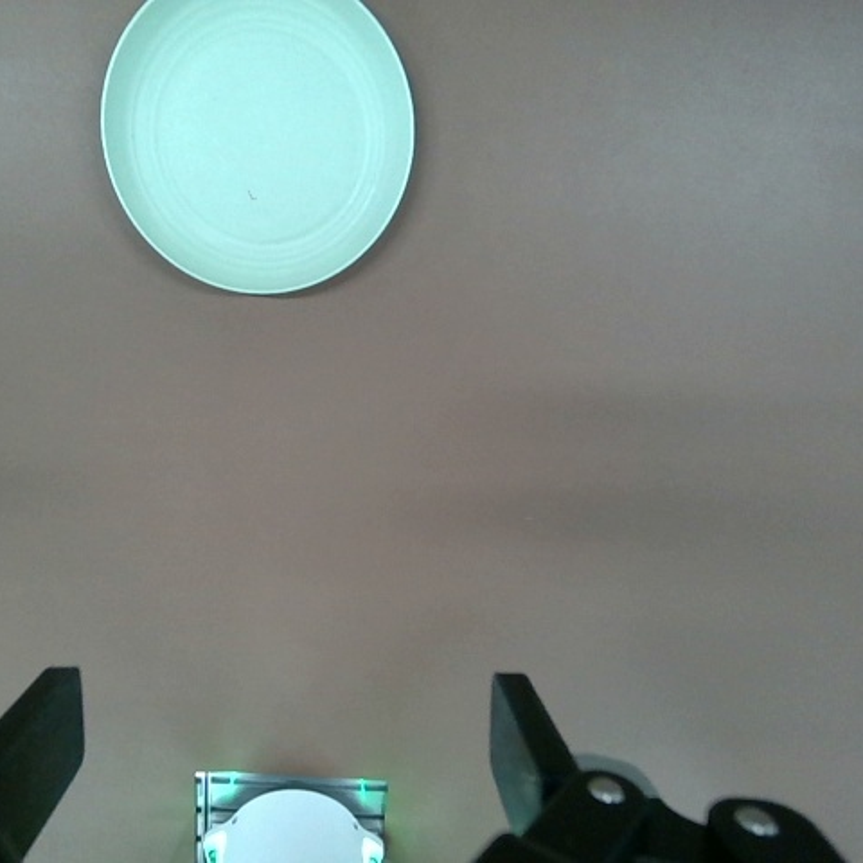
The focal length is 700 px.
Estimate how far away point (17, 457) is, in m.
0.602
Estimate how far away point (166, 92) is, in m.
0.511
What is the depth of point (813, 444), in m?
0.598
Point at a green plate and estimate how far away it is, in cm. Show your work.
Pixel: (259, 115)
Endpoints: (105, 147), (412, 147)
Apparent size = 412 − 105 = 307 px
Real size ≈ 22.6 cm
Distance = focal length × real size / apparent size = 700 × 22.6 / 307 = 51.5 cm
